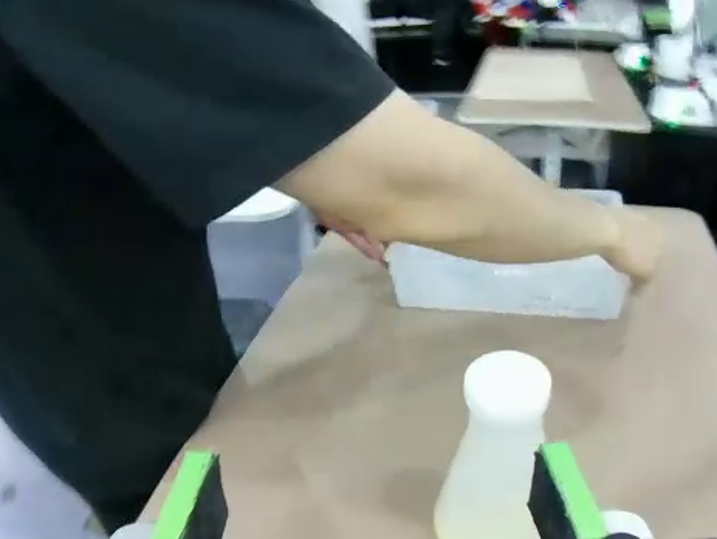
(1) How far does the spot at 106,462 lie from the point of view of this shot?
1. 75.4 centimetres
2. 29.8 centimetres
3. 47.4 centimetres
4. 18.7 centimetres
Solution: 3.
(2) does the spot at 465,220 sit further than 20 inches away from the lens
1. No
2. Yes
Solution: 1.
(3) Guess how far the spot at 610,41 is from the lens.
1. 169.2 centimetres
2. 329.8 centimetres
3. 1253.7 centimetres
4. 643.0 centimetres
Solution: 2.
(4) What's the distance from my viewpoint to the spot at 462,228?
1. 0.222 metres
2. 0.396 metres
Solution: 2.
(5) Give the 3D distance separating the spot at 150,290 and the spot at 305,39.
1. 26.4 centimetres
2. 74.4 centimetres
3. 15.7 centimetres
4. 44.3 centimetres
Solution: 1.
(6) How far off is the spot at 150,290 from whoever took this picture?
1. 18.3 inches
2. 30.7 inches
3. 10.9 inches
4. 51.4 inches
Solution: 1.
